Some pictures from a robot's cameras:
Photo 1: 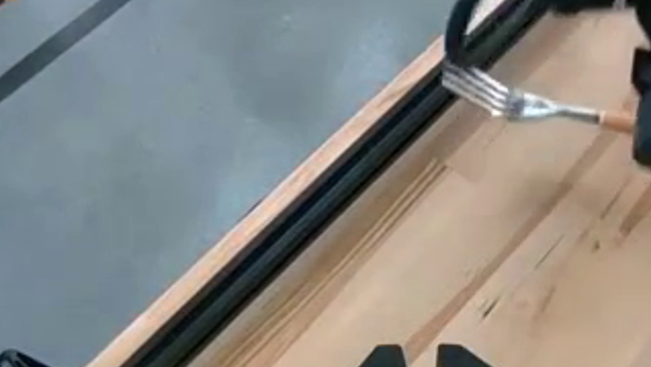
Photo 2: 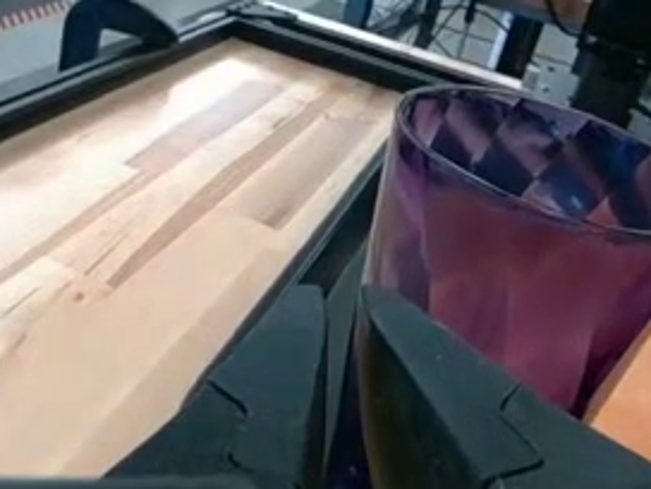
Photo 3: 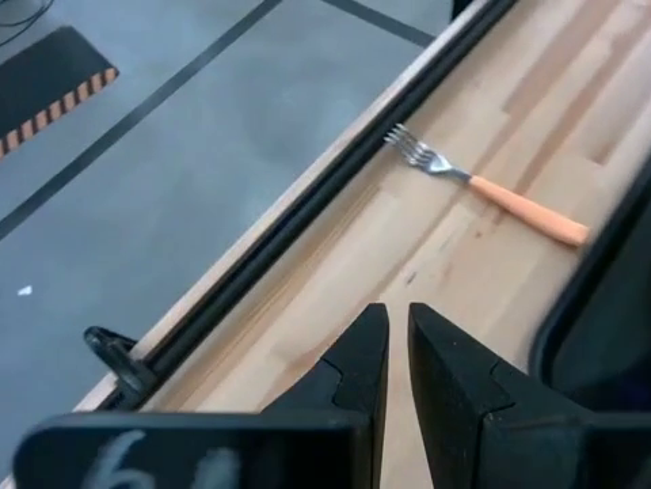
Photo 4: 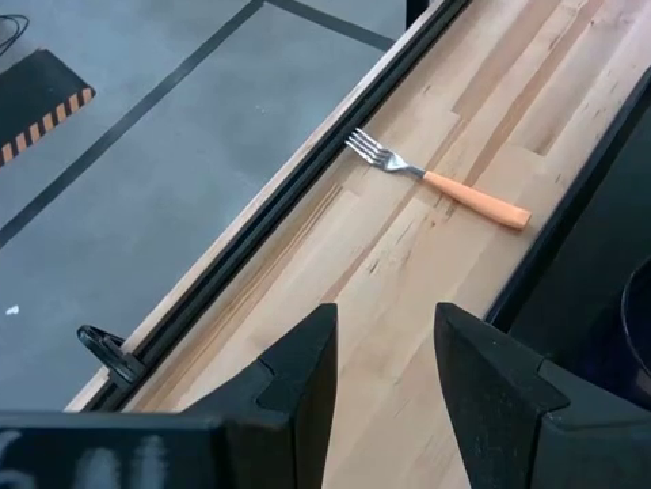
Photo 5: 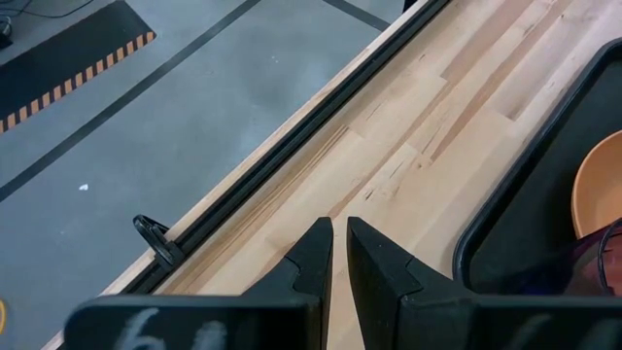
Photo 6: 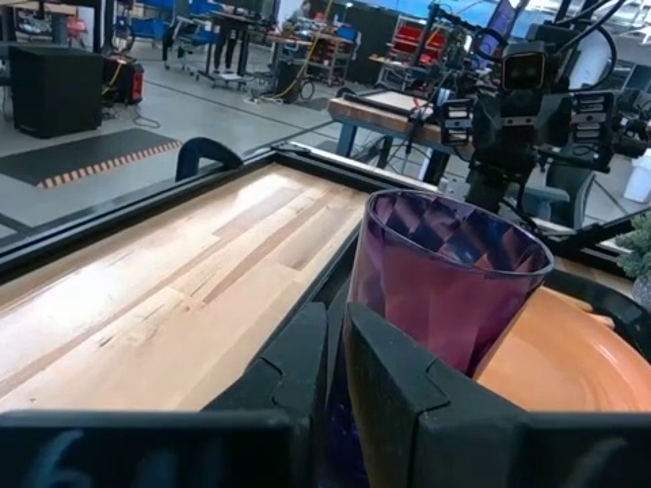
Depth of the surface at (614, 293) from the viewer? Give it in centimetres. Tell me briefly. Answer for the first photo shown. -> 35.9 cm or so.
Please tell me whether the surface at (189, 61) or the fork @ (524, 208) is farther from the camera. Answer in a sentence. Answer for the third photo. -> It would be the surface at (189, 61).
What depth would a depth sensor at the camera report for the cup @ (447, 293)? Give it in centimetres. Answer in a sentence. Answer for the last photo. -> The depth is 18.6 cm.
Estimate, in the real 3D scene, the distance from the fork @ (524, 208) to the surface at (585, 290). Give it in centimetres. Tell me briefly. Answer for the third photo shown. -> Best guess: 8.7 cm.
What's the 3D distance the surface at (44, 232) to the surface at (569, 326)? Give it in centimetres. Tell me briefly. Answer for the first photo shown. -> About 137.4 cm.
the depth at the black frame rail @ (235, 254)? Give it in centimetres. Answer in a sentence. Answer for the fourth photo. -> Its depth is about 43.9 cm.
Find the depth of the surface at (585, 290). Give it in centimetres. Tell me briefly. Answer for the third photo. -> 33.2 cm from the camera.
